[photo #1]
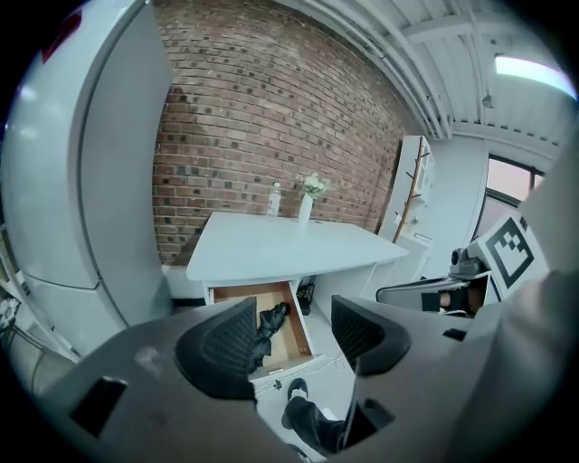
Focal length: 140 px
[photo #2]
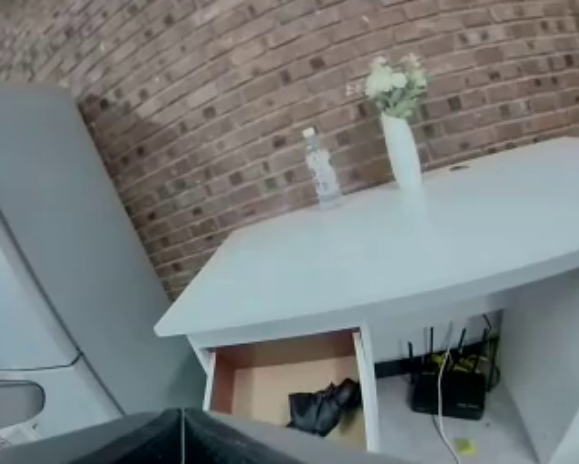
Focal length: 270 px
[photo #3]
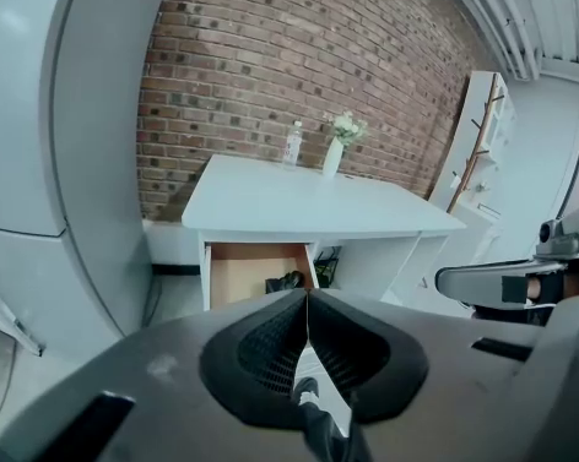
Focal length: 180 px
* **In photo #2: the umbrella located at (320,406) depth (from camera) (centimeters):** 42.7
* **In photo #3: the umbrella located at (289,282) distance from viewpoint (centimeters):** 53.4
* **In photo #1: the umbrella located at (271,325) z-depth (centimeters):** 39.6
